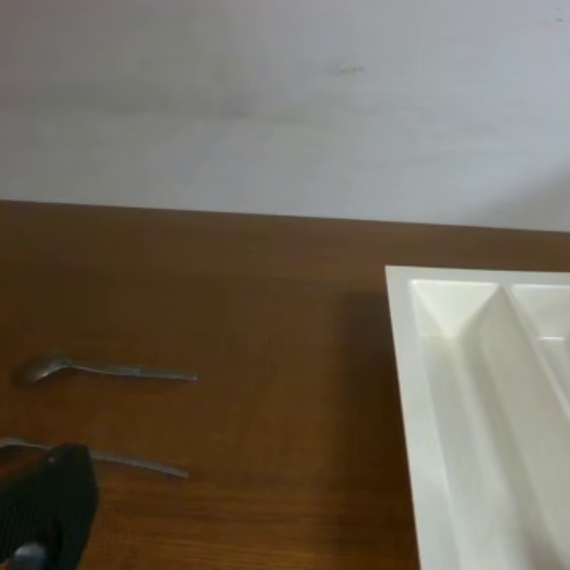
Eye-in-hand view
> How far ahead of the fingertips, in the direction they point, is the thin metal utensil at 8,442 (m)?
0.166
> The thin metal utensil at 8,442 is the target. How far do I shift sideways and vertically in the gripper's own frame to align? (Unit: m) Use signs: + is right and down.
(-0.203, 0.150)
